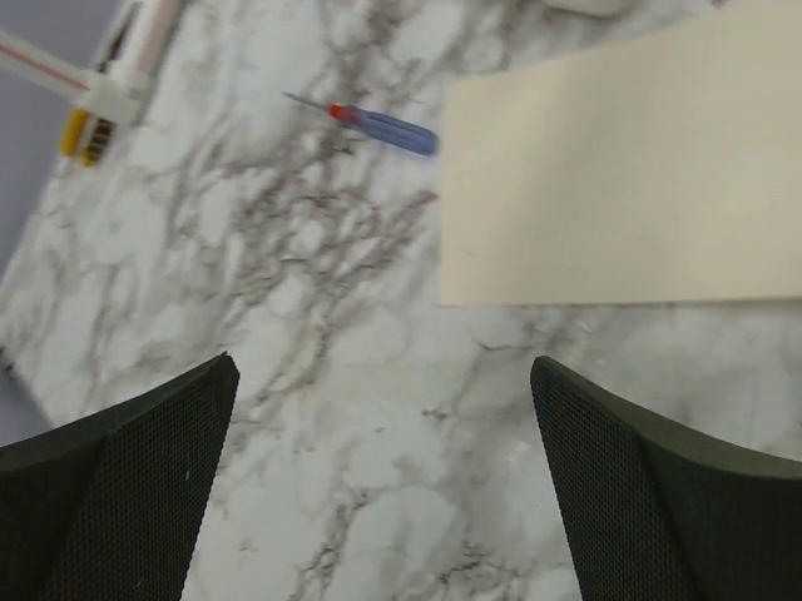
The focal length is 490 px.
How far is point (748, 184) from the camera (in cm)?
22.7
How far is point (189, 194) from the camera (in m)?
0.40
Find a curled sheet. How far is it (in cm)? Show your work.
Position in the image: (628, 172)
Opposite edges: (619, 43), (624, 301)
Size in the image = sqrt((624 - 619)^2 + (301 - 43)^2) = 258 px
Real size: about 13.9 cm
Distance = focal length * real size / size in the image = 490 * 13.9 / 258 = 26.4 cm
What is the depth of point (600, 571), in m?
0.10
